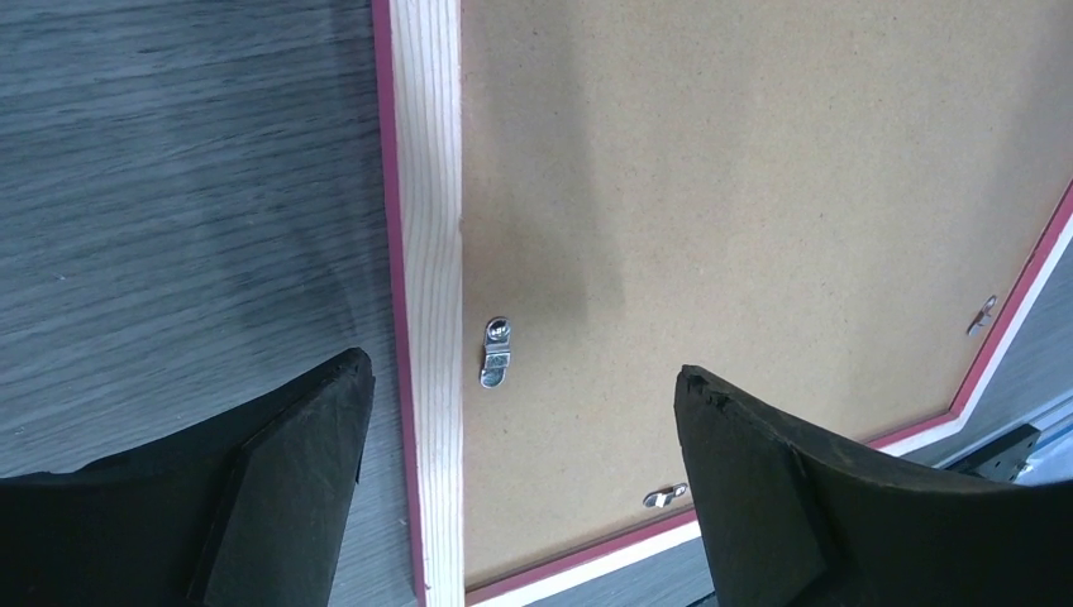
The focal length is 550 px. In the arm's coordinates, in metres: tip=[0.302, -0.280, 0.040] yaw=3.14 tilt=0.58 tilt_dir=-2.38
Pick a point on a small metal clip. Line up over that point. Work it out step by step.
Small metal clip: at (499, 352)
Where the gripper would land: (494, 332)
Offset right in the image: about 0.002 m
Offset up in the image: about -0.008 m
Image right, in the arm's axes = (cos(yaw), sin(yaw)) = (cos(3.14), sin(3.14)) = (-1.000, 0.002)
Image up, in the arm's axes = (-sin(yaw), cos(yaw)) = (-0.002, -1.000)
Move = offset right * image right + offset up * image up = 0.002 * (-1.000, 0.002) + (-0.008) * (-0.002, -1.000) = (-0.002, 0.008) m
New position = tip + move = (0.302, -0.280) + (-0.002, 0.008) = (0.300, -0.272) m
Length of the move = sqrt((-0.002)^2 + 0.008^2) = 0.008 m
Lined up before the move (within 0.02 m)? 0.008 < 0.02, so yes
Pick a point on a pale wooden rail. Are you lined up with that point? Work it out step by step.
Pale wooden rail: at (430, 253)
Where the gripper would land: (494, 332)
Offset right in the image: about -0.018 m
Offset up in the image: about 0.031 m
Image right, in the arm's axes = (cos(yaw), sin(yaw)) = (cos(3.14), sin(3.14)) = (-1.000, 0.002)
Image up, in the arm's axes = (-sin(yaw), cos(yaw)) = (-0.002, -1.000)
Move = offset right * image right + offset up * image up = -0.018 * (-1.000, 0.002) + 0.031 * (-0.002, -1.000) = (0.018, -0.031) m
New position = tip + move = (0.302, -0.280) + (0.018, -0.031) = (0.320, -0.311) m
Length of the move = sqrt(0.018^2 + (-0.031)^2) = 0.036 m
Lined up (within 0.02 m)? 0.036 >= 0.02, so no
